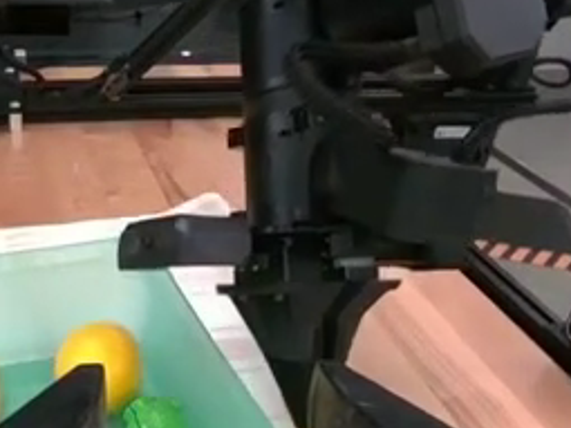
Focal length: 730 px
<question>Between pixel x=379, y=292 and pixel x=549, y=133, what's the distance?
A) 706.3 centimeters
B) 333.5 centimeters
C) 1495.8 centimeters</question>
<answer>B</answer>
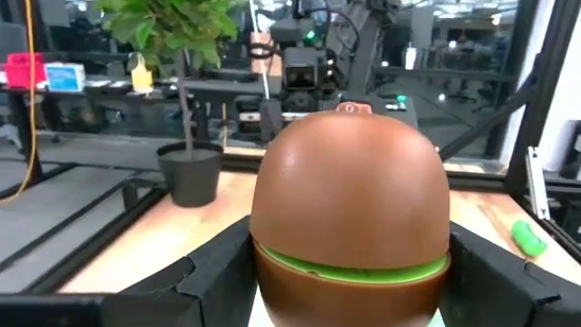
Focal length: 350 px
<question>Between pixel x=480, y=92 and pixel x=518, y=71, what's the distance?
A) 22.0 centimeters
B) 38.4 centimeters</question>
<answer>B</answer>
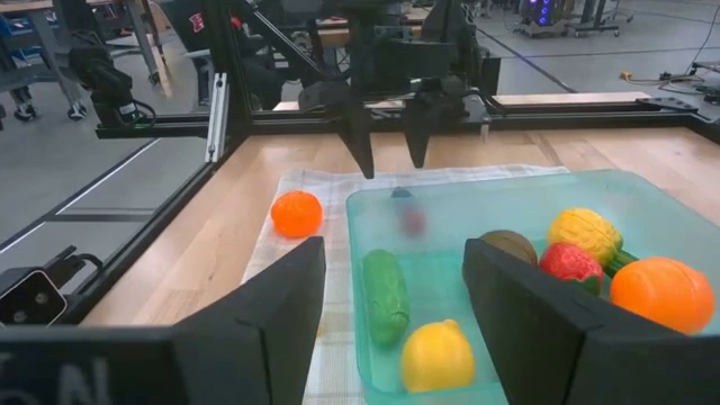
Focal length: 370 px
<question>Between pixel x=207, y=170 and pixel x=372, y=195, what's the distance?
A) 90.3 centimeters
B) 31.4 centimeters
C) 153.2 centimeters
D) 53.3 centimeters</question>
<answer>B</answer>
